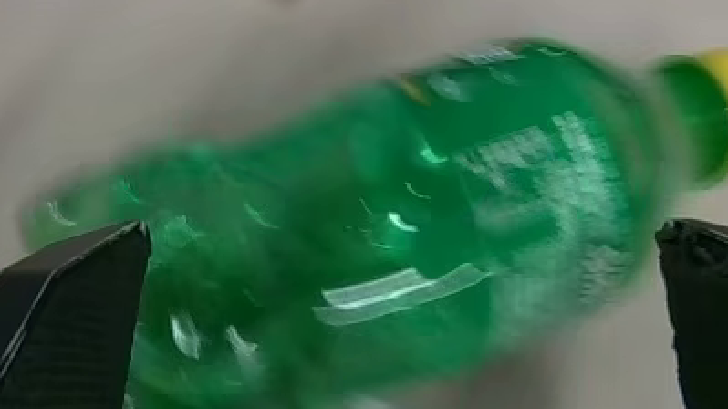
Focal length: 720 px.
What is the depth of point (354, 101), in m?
0.137
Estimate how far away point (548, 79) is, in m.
0.132
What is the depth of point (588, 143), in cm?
12.7
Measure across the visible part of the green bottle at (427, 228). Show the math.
Actual size ≈ 5.6 cm
Edges: (375, 82), (477, 366)
Apparent size = √((477 − 375)² + (366 − 82)²) = 302 px
